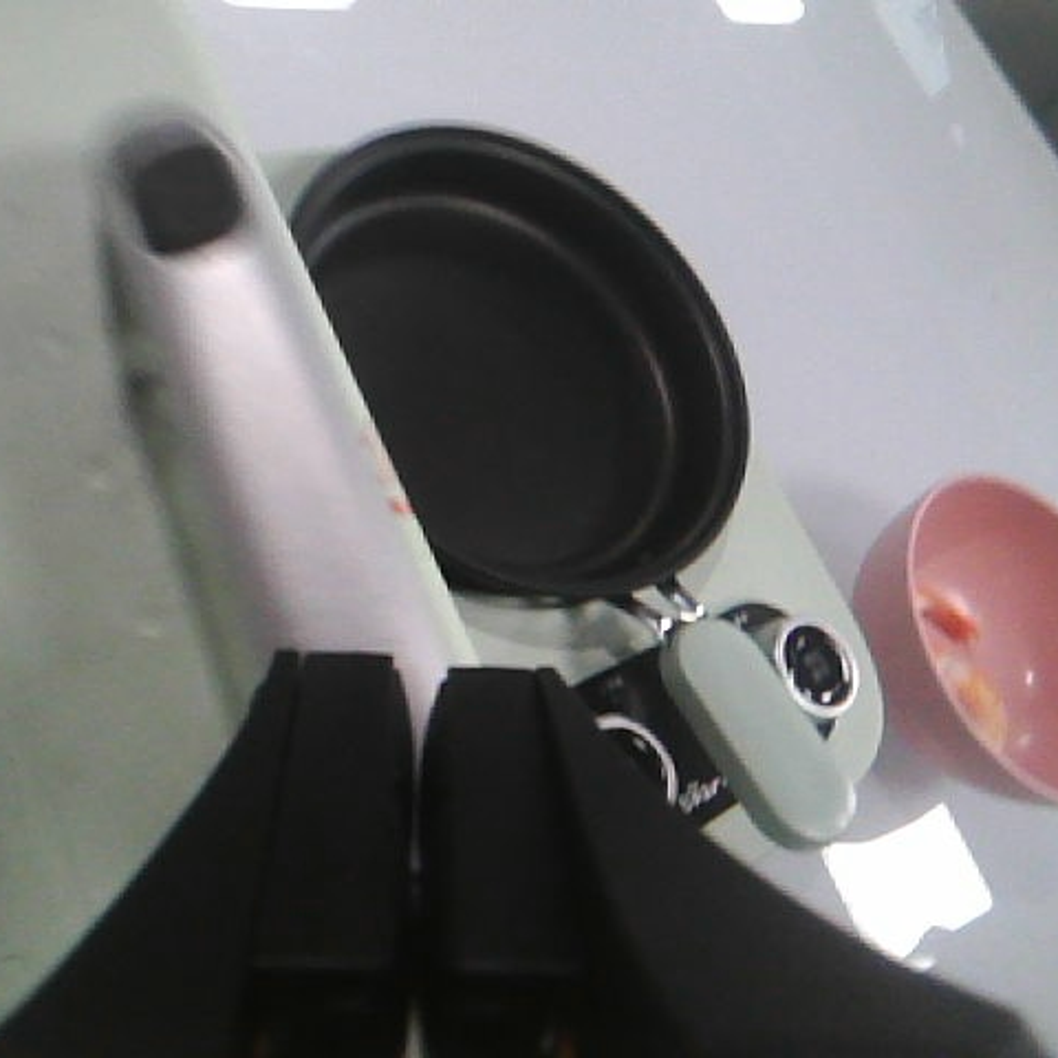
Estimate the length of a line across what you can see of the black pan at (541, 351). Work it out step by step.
Physical size ≈ 15.7 cm
Opposite edges: (440, 129), (642, 584)
Apparent size = √((642 − 440)² + (584 − 129)²) = 498 px
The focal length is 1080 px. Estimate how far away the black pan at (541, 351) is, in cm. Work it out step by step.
Depth = focal length × physical size ÷ apparent size = 1080 × 15.7 ÷ 498 = 34.0 cm
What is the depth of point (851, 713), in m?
0.35
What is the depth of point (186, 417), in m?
0.17
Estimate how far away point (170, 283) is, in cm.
17.4
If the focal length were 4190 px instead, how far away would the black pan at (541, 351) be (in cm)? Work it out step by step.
Depth = focal length × physical size ÷ apparent size = 4190 × 15.7 ÷ 498 = 132.1 cm
